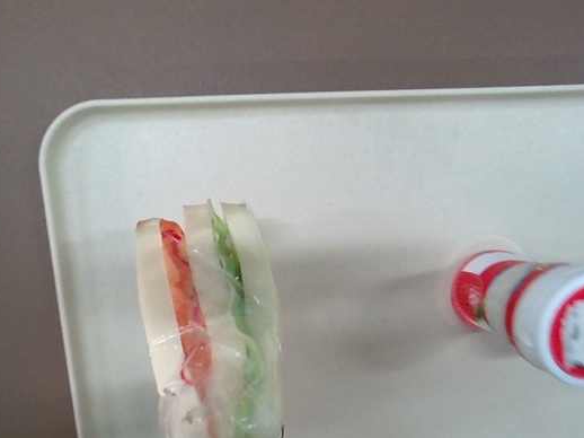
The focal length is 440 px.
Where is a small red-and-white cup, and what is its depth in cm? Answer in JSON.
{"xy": [536, 320], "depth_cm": 19.1}
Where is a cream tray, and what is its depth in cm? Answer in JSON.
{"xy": [366, 169], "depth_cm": 24.9}
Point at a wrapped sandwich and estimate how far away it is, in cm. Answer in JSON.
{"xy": [206, 340], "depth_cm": 13.0}
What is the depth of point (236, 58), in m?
0.236
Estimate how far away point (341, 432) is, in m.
0.279
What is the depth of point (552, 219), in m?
0.266
